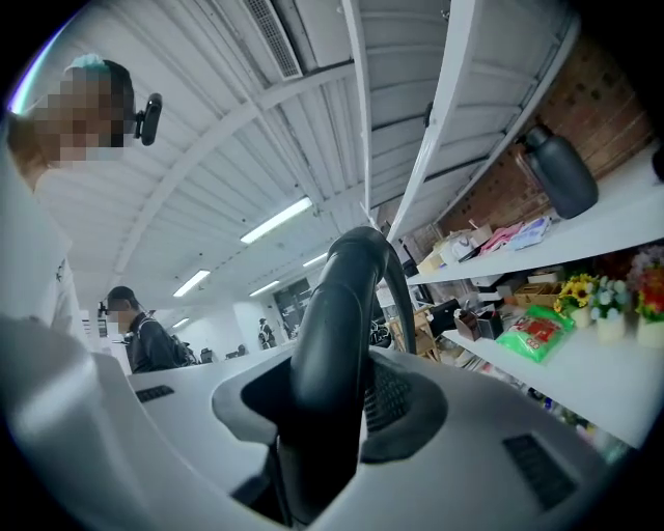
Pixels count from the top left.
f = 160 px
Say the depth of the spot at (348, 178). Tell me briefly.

Around 2.49 m.

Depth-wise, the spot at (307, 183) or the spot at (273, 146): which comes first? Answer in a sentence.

The spot at (273, 146) is nearer.

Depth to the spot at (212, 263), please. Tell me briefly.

Close to 2.91 m.

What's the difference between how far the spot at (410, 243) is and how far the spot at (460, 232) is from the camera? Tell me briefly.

1.43 m farther.

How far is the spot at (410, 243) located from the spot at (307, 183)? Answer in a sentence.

The distance is about 1.90 m.

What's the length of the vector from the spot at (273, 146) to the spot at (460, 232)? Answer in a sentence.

That's roughly 2.01 m.

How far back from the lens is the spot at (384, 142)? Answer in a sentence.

It's roughly 0.78 m from the lens.

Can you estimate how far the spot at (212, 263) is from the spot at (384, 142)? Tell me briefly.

Around 3.61 m.

